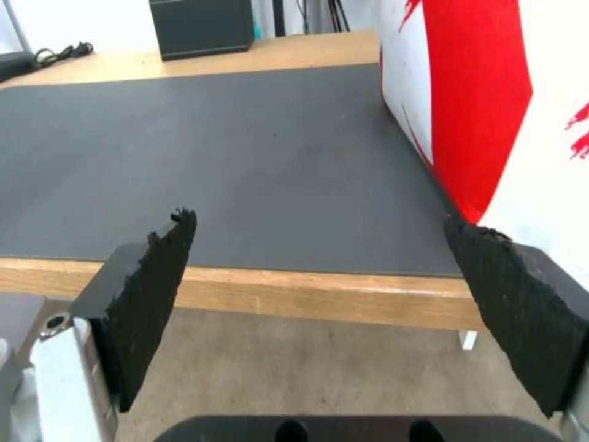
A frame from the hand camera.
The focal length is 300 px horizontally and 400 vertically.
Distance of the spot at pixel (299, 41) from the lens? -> ~71.1 cm
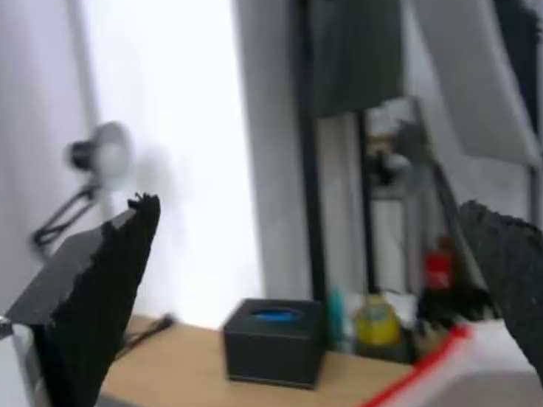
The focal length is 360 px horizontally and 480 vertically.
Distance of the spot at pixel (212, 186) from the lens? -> ~92.7 cm
